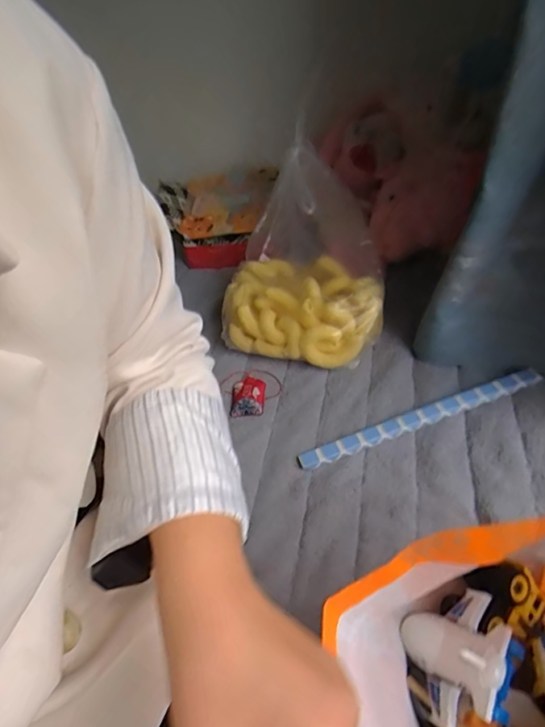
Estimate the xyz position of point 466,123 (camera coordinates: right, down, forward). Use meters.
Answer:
(0.375, -0.464, 0.874)

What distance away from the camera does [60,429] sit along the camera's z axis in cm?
18.7

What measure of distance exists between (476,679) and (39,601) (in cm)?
35.2

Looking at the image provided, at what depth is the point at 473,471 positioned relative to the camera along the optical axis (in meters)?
0.628

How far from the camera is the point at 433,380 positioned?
29.36 inches

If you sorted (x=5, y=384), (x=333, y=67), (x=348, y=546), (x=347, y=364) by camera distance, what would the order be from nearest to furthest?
(x=5, y=384), (x=348, y=546), (x=347, y=364), (x=333, y=67)

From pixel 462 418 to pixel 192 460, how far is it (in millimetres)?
532

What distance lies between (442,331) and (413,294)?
0.196 meters

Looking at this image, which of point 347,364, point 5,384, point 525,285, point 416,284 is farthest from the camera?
point 416,284

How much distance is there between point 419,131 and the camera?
98.3 centimetres

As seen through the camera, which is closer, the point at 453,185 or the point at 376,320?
the point at 376,320

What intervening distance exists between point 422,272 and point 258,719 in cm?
81.0

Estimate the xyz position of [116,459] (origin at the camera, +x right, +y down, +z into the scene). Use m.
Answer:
(-0.099, 0.060, 0.286)

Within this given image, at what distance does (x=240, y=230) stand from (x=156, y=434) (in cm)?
80.7

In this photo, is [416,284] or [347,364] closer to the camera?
[347,364]

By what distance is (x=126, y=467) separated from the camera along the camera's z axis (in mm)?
276

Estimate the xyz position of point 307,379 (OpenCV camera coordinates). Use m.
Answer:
(0.061, 0.028, 0.791)

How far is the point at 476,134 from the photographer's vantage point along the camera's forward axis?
0.853 metres

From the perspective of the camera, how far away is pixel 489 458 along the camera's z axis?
638mm

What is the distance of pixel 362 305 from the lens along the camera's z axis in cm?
73.1

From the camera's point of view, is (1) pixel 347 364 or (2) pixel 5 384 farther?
(1) pixel 347 364

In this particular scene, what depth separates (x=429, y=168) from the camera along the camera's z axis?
101.1cm

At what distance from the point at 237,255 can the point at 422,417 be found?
0.545m
